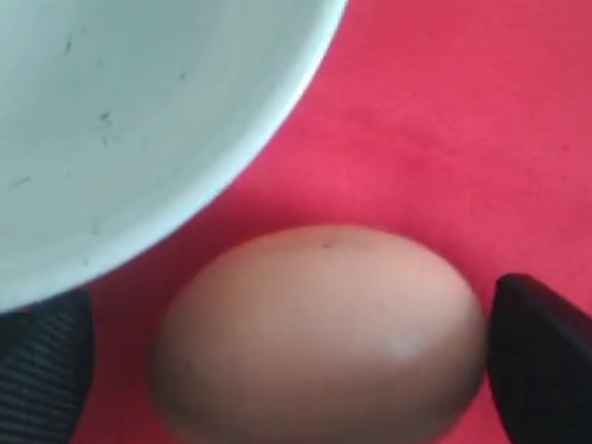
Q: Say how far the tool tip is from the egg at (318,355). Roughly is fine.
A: ~0.02 meters
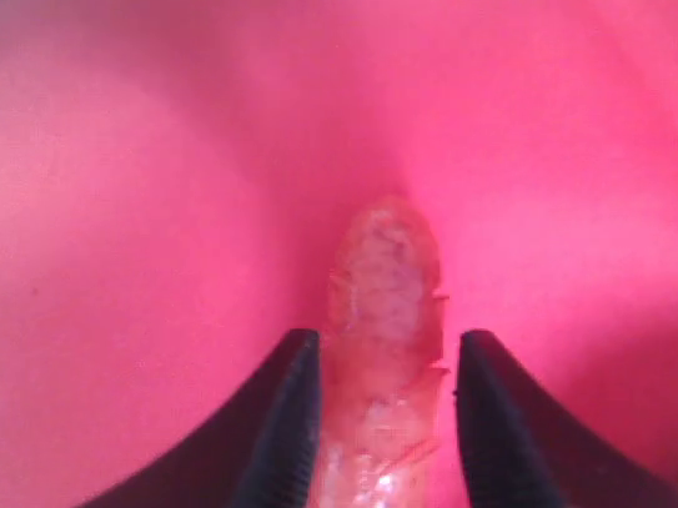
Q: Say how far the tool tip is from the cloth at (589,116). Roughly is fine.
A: ~0.08 meters
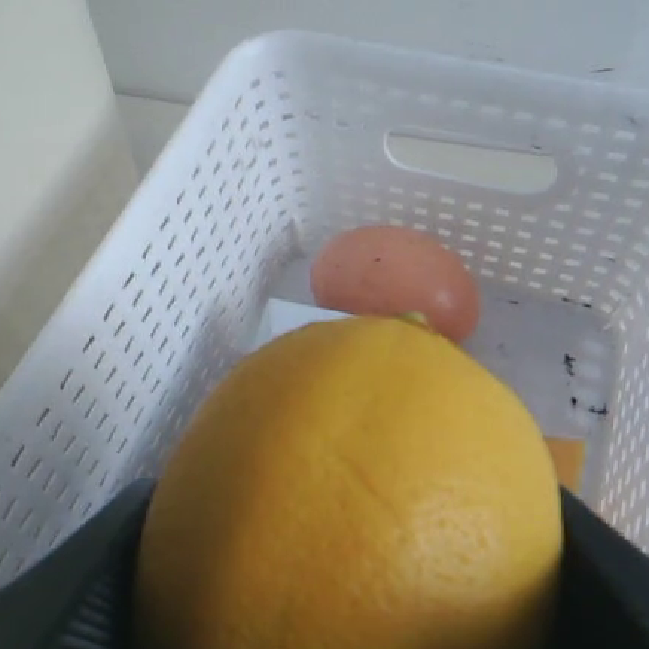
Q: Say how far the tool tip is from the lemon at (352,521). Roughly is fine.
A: ~0.05 meters
